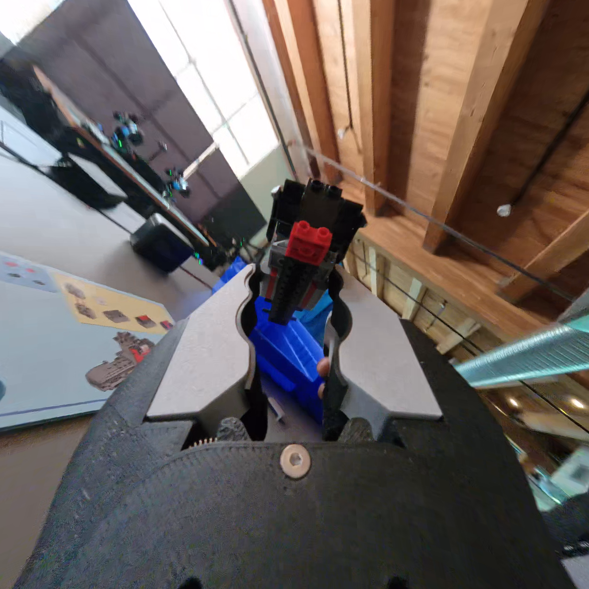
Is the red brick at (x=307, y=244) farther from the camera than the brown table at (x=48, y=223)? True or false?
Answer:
False
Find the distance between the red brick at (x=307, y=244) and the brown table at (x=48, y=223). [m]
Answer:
Approx. 0.279 metres
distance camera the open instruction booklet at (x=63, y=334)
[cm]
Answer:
Approx. 15.4 centimetres
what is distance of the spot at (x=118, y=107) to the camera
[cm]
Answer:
Approx. 269.6 centimetres
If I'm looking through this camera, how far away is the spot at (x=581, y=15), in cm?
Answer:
Approx. 151.9 centimetres
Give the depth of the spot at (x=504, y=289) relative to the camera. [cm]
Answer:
Approx. 332.5 centimetres
